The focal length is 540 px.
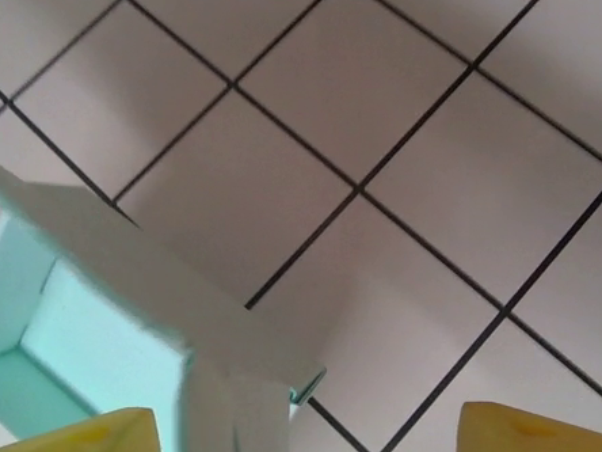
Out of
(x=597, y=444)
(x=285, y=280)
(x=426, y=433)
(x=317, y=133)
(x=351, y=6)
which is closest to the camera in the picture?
(x=597, y=444)

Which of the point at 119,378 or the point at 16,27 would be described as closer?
the point at 119,378

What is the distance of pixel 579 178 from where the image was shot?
0.29 m

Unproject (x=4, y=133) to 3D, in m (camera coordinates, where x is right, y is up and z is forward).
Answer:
(-0.181, 0.056, 0.324)

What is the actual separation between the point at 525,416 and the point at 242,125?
25.6 centimetres

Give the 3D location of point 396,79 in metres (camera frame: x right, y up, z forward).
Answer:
(0.056, 0.085, 0.314)

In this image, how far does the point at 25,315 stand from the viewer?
27.4cm

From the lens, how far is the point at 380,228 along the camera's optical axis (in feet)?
0.95

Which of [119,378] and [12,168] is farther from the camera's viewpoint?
[12,168]

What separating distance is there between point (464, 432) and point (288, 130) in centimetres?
24.1

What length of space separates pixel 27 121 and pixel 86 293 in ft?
0.41

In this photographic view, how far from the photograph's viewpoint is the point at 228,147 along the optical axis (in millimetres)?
310

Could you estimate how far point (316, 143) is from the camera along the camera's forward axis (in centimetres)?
30.7

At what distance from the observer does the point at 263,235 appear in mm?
294

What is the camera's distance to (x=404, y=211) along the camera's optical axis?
29.2cm

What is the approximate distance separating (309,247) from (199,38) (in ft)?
0.49

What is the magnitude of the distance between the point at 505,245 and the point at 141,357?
0.20 m

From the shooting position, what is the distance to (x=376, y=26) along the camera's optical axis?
0.32 metres

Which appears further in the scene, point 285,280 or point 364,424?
point 285,280

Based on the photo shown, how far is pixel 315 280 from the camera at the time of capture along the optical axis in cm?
28.6

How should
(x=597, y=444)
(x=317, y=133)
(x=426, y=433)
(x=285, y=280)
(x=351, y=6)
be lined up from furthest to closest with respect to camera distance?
(x=351, y=6) → (x=317, y=133) → (x=285, y=280) → (x=426, y=433) → (x=597, y=444)

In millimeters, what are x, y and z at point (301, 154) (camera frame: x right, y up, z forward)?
(0, 41, 306)

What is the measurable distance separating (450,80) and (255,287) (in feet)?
0.53
